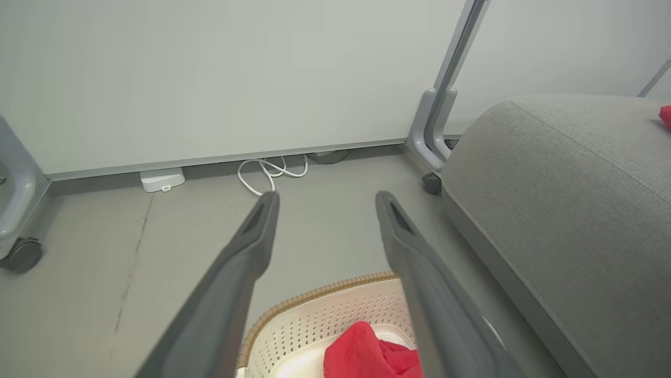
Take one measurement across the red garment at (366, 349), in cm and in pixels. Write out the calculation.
Physical span: about 12.7 cm
Edges: (326, 349), (409, 349)
Span in the image = 409 - 326 = 83 px
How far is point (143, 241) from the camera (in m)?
0.517
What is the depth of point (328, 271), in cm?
52.5
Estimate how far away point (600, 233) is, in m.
0.314
